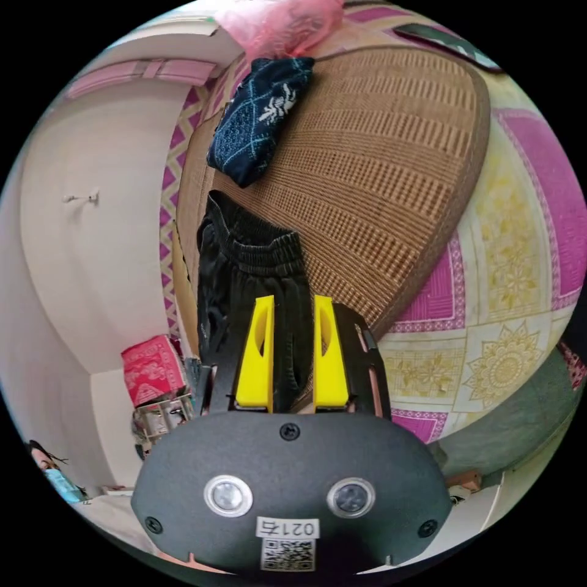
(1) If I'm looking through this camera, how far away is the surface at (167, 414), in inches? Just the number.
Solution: 70.5
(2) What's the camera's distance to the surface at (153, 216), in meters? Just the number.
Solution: 1.157
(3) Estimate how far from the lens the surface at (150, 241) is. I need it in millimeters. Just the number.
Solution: 1298
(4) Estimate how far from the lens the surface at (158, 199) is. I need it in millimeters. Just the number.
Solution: 1080
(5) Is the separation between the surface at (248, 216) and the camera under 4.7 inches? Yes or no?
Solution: No.
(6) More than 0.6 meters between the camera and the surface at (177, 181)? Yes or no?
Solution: Yes.
